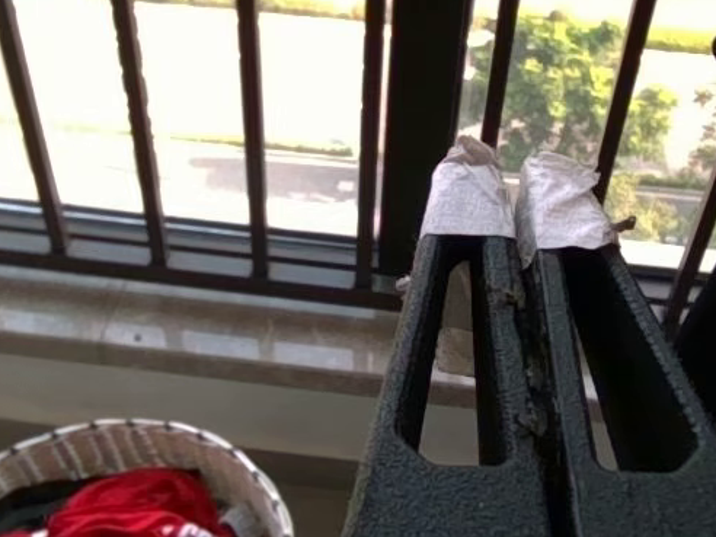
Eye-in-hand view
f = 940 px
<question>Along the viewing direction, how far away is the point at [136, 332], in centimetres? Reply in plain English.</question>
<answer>In this image, the depth of the point at [136, 332] is roughly 134.2 cm.</answer>
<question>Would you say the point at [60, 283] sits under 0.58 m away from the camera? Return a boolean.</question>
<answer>false</answer>
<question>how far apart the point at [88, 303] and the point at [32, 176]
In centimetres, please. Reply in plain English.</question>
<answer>The Euclidean distance from the point at [88, 303] to the point at [32, 176] measures 19.2 cm.</answer>
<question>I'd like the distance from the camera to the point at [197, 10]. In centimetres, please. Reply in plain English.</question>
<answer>From where the picture was taken, the point at [197, 10] is about 114.3 cm away.</answer>
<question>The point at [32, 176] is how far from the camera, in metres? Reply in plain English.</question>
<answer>Seen from the camera, the point at [32, 176] lies at a depth of 1.324 m.</answer>
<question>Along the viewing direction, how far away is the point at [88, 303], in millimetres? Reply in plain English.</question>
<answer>Looking through the camera, the point at [88, 303] is about 1374 mm away.</answer>
